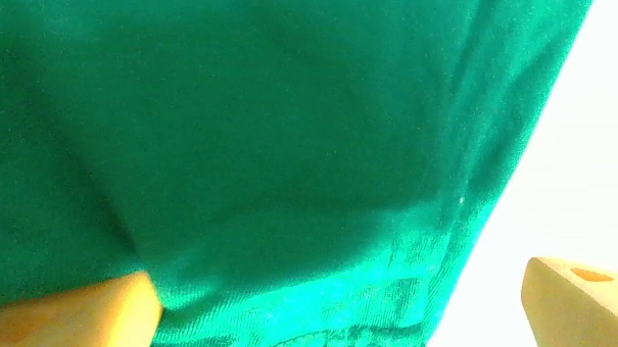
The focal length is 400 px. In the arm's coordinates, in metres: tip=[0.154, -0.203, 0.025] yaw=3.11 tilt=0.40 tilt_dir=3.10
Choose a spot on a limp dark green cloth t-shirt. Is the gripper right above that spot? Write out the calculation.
Limp dark green cloth t-shirt: at (273, 93)
Going straight down, the gripper lands at: (327, 259)
Error right in the image ≈ -0.007 m
Error up in the image ≈ 0.043 m
Image right, in the arm's axes = (cos(yaw), sin(yaw)) = (cos(3.11), sin(3.11)) = (-1.000, 0.032)
Image up, in the arm's axes = (-sin(yaw), cos(yaw)) = (-0.032, -1.000)
Move = error right · image right + error up · image up = -0.007 · (-1.000, 0.032) + 0.043 · (-0.032, -1.000) = (0.006, -0.043) m
Goal = tip + move = (0.154, -0.203) + (0.006, -0.043) = (0.160, -0.246) m
Distance to move = √(0.006² + (-0.043)²) = 0.043 m
Lined up (within 0.02 m)? 0.043 ≥ 0.02, so no
